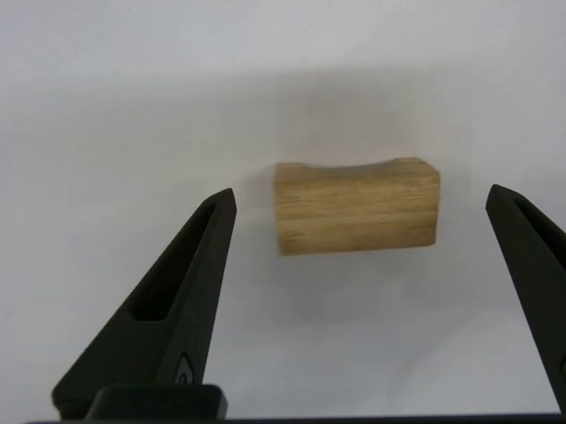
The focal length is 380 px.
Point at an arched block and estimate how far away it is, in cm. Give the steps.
Position in the image: (356, 206)
Opposite edges: (274, 209), (439, 202)
Size in the image = √((439 - 274)² + (209 - 202)²) = 165 px
Physical size ≈ 5.6 cm
Depth = focal length · physical size / size in the image = 380 · 5.6 / 165 = 12.9 cm
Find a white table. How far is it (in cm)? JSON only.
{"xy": [72, 117], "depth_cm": 13.9}
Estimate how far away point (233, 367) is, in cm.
18.2
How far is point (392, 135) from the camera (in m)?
0.152
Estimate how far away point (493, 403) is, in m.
0.206
